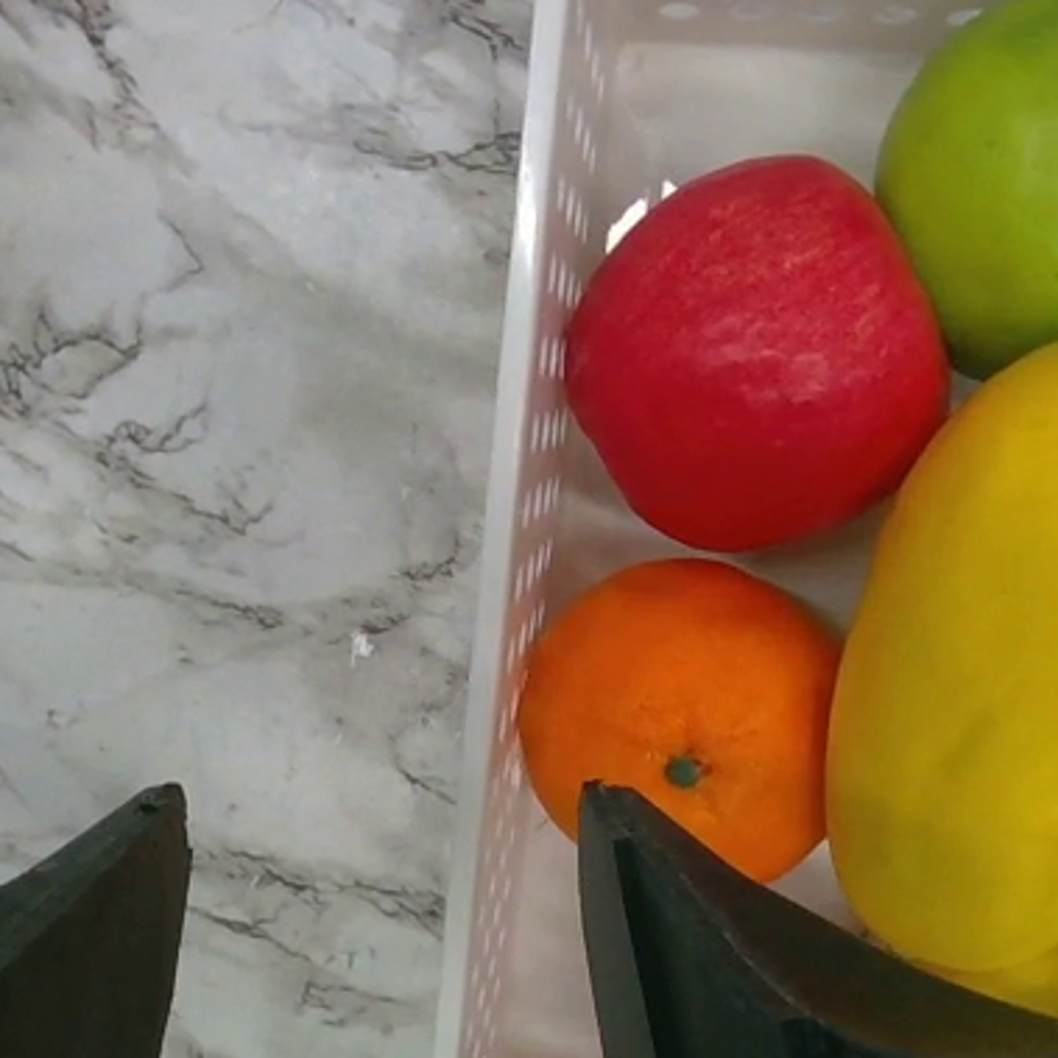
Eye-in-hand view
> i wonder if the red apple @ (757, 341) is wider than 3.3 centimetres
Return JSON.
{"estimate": true}
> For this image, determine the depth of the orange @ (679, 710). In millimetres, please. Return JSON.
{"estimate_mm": 219}
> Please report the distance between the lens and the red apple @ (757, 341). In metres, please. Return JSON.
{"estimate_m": 0.195}
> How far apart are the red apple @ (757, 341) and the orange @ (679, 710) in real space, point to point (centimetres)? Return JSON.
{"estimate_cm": 7.2}
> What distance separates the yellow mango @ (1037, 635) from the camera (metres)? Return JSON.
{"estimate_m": 0.178}
